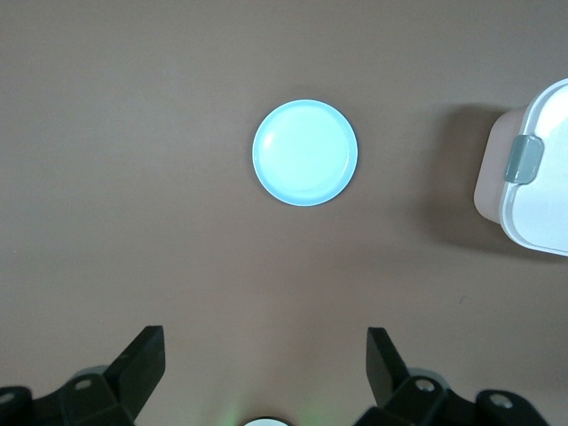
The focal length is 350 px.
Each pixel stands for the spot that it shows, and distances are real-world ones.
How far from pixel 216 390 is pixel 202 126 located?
535mm

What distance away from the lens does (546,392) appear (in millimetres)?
690

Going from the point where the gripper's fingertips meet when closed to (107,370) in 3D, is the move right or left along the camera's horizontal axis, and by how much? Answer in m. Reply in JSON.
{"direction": "left", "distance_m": 0.050}

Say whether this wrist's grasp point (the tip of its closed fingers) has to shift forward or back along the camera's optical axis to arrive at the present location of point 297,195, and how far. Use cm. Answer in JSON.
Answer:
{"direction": "forward", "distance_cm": 46.6}

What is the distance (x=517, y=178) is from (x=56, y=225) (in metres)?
0.79

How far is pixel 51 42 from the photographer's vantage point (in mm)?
608

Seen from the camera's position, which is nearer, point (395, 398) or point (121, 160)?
point (395, 398)

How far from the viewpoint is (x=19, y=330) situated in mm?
704

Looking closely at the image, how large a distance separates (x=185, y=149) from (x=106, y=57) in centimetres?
21.2

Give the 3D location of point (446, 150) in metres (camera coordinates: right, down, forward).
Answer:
(0.289, -0.120, 0.618)

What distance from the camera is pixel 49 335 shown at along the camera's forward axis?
2.309ft

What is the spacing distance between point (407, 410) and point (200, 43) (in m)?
0.65

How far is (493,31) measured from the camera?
0.58m

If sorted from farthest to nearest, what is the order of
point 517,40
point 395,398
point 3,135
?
point 3,135
point 517,40
point 395,398

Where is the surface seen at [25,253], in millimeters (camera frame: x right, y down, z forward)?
(-518, 73, 675)

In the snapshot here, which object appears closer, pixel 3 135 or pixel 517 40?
pixel 517 40

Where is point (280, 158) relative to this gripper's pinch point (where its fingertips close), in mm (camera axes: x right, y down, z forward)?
(0, -168, 457)

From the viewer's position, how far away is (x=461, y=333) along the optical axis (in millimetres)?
675

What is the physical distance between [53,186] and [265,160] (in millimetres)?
411

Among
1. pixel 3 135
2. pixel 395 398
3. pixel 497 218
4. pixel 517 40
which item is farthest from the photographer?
pixel 3 135

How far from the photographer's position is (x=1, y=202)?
66.0 cm

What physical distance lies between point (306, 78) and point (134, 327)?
1.929 feet

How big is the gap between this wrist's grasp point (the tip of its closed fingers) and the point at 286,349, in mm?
566

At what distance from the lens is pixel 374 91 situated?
0.60 metres

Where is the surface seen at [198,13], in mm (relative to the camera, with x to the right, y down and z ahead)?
(-154, -353, 593)

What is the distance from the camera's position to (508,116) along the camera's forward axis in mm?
543

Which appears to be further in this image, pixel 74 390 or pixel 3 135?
pixel 3 135
